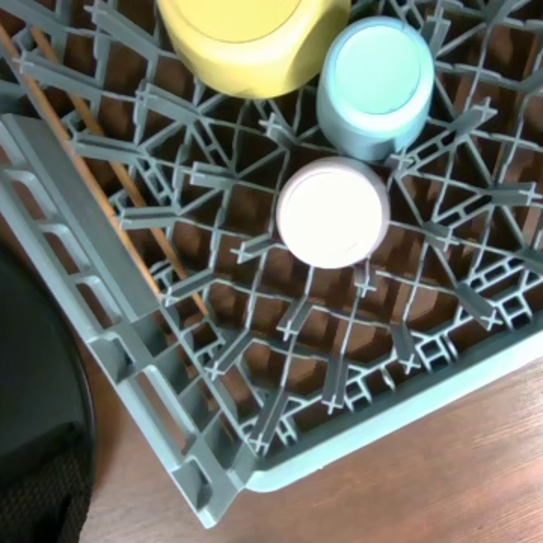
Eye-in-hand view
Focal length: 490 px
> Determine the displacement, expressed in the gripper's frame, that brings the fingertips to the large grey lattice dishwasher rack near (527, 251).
In the end effector's own frame, reaching the large grey lattice dishwasher rack near (527, 251) takes a move of 14.6 cm right, 6.3 cm down and 25.6 cm forward.
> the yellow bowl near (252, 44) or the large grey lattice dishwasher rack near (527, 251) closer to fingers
Looking at the yellow bowl and the large grey lattice dishwasher rack, the one closer to the robot's fingers is the yellow bowl.
